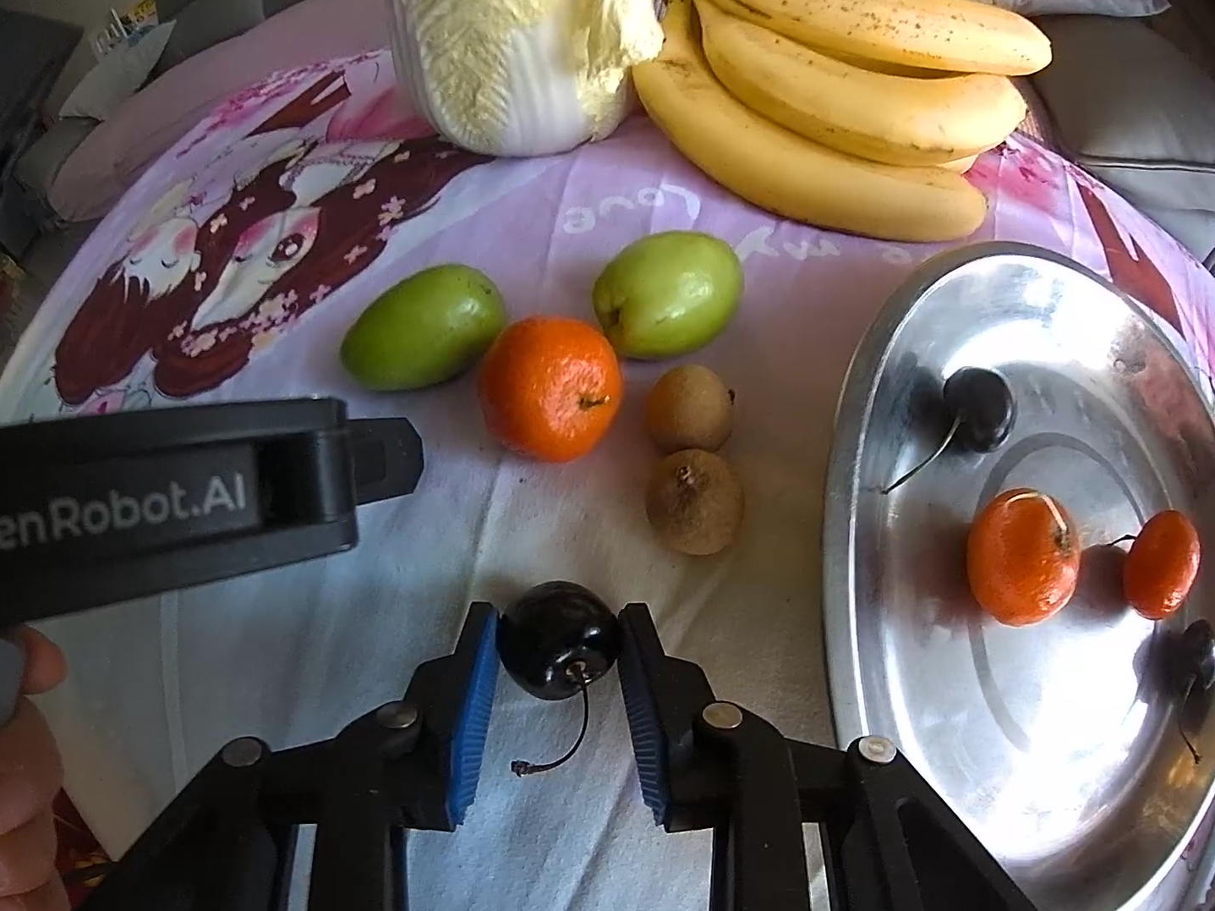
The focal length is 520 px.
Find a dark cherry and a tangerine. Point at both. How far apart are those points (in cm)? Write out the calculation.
Dark cherry: at (559, 626), depth ≈ 10.8 cm
Tangerine: at (550, 382), depth ≈ 12.6 cm
Offset in the image plane ≈ 5.5 cm
Depth offset = 12.6 − 10.8 = 1.8 cm
Straight-line distance = √(offset in the image plane² + depth offset²) = √(5.5² + 1.8²) = 5.8 cm
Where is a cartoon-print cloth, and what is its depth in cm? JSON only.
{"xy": [230, 271], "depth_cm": 22.3}
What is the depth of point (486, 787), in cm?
11.6
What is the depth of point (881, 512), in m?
0.118
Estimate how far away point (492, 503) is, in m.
0.146
